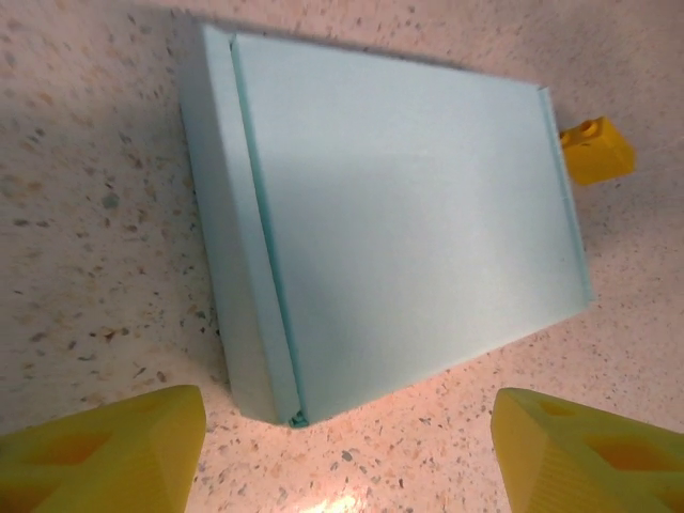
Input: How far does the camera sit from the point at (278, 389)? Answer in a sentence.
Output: Its depth is about 10 centimeters.
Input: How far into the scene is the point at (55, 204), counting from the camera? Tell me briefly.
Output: Roughly 12 centimeters from the viewpoint.
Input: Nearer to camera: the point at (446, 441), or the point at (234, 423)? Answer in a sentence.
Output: The point at (234, 423) is closer to the camera.
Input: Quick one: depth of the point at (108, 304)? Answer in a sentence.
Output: It's about 12 centimeters away.
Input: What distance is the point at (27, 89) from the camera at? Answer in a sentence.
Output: The point at (27, 89) sits about 12 centimeters away.
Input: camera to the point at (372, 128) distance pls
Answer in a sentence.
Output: That's 13 centimeters.
